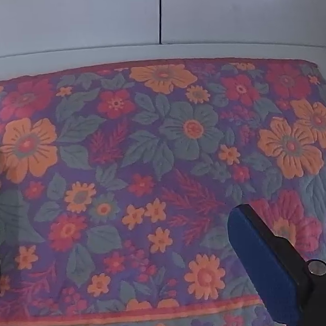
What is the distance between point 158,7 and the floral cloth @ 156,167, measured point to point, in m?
Roughly 0.338 m in a straight line.

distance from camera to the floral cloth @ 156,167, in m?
Roughly 0.394 m from the viewpoint.

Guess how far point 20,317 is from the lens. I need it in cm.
About 26.3 cm from the camera.

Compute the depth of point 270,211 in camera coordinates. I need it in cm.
36.6 cm from the camera.

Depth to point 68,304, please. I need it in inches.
Its depth is about 11.1 in.

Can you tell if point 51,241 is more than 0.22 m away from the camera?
Yes.

